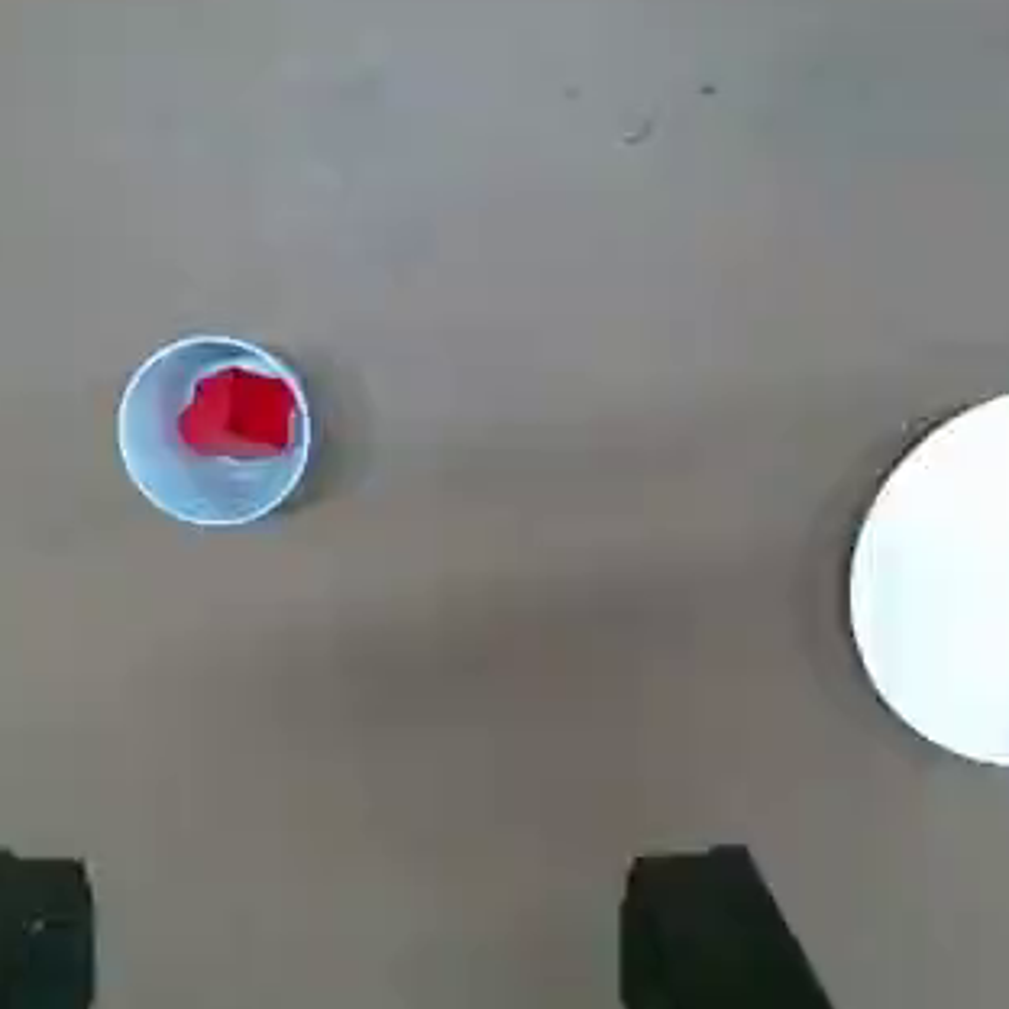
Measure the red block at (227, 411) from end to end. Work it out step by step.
Physical size ≈ 4.9 cm
Opposite edges: (187, 407), (296, 418)
Apparent size = sqrt((296 - 187)^2 + (418 - 407)^2) = 110 px
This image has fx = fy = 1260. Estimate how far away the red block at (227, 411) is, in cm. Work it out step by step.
Depth = focal length * physical size / apparent size = 1260 * 4.9 / 110 = 56.1 cm
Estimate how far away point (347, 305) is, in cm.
57.2
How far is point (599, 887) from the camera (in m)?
0.63
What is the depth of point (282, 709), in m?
0.61
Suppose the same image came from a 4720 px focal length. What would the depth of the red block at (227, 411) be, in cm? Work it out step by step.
Depth = focal length * physical size / apparent size = 4720 * 4.9 / 110 = 210.3 cm
